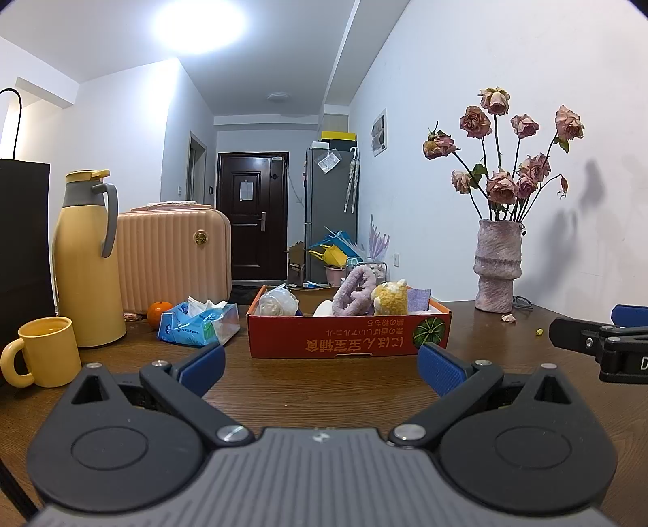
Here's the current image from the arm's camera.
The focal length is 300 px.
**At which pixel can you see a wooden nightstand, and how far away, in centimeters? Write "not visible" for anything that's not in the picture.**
not visible

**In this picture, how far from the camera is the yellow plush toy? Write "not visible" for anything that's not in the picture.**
44.8 centimeters

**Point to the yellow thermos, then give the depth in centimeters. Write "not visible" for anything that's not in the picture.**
[87, 260], 39.3 centimeters

